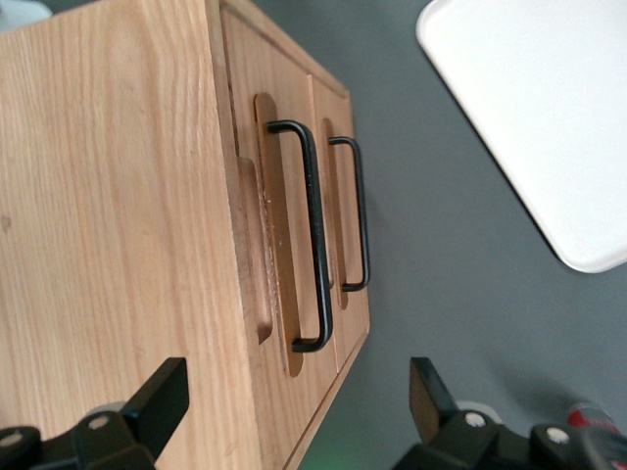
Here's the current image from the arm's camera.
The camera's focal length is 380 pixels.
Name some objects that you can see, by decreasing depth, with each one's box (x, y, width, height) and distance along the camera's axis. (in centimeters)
1. red can: [567, 402, 54, 32], 46.5 cm
2. white tray: [416, 0, 211, 272], 44.3 cm
3. wooden cabinet: [0, 0, 369, 469], 23.3 cm

